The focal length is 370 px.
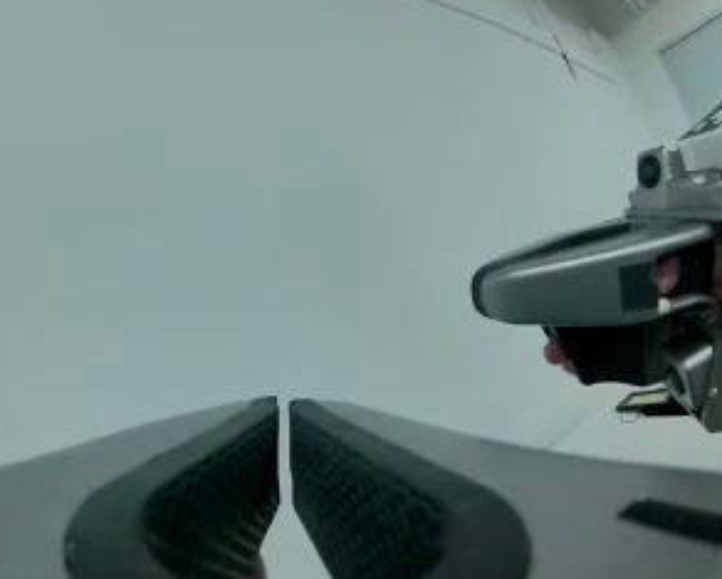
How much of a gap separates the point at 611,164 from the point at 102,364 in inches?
82.06

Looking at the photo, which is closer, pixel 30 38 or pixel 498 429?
pixel 30 38

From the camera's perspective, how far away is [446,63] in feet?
3.444

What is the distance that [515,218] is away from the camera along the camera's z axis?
3.551ft

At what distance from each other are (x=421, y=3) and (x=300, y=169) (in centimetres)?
87.1

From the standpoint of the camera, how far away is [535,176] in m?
1.192

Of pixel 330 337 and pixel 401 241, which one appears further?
pixel 401 241

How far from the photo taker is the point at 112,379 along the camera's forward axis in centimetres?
49.8

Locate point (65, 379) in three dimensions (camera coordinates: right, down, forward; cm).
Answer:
(-43.1, 15.8, 45.9)

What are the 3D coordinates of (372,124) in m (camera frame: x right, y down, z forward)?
(0.037, -0.388, 0.839)

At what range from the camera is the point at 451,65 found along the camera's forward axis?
1.061m

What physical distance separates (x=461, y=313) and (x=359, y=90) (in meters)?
0.591

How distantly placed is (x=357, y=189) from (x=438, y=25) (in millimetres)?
775

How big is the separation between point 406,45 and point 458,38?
0.997 ft

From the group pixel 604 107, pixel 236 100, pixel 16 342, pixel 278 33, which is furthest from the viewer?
pixel 604 107

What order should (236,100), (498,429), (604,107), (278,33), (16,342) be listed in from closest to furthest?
1. (16,342)
2. (236,100)
3. (278,33)
4. (498,429)
5. (604,107)

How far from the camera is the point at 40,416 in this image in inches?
17.04

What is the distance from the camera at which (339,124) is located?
0.787 m

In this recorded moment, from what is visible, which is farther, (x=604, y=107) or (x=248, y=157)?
(x=604, y=107)

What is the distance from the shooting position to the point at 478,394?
2.970 feet

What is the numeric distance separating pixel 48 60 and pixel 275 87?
47.6 cm

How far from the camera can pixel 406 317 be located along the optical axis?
81.4cm

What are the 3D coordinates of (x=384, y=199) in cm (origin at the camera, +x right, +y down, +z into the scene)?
(5.6, -19.9, 82.3)
